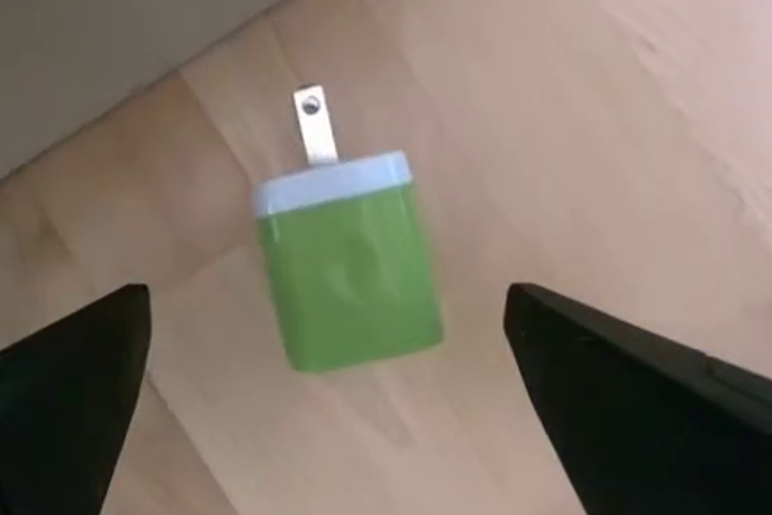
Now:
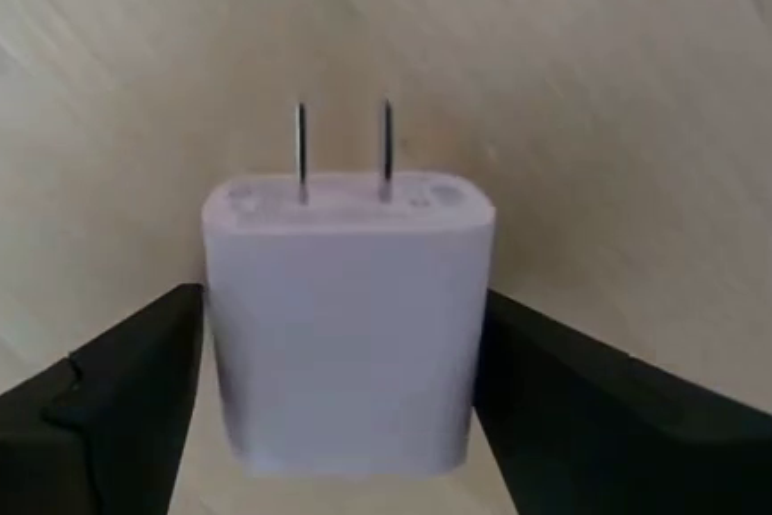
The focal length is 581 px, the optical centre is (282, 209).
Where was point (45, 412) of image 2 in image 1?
on the gripper
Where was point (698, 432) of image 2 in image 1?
on the gripper
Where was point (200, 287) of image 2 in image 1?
on the gripper
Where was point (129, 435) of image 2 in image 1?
on the gripper
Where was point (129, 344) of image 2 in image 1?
on the gripper
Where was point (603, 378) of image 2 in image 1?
on the gripper
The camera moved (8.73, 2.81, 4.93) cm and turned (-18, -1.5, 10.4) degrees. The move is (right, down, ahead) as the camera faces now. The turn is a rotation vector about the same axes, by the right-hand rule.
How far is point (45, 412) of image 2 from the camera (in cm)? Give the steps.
Same point in image 1: it moves with the camera, so can't triangulate
Depth ≈ 6.0 cm
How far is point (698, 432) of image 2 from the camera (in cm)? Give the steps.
Same point in image 1: it moves with the camera, so can't triangulate
Depth ≈ 5.6 cm
